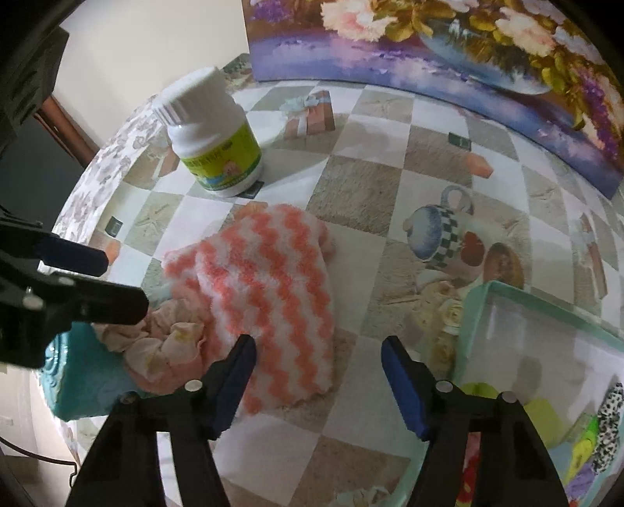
Measured from the camera, the farther of the tray seen at (474, 307) and the point at (162, 135) is the point at (162, 135).
From the lens, the point at (385, 456) is about 111 millimetres away.
From where the picture was taken, the point at (195, 321) is about 130 millimetres away.
The point at (441, 375) has a depth from the camera of 123 millimetres.
The point at (495, 245) is at a depth of 142 millimetres.
Of the point at (455, 103) and the point at (280, 382), the one in front from the camera's view is the point at (280, 382).
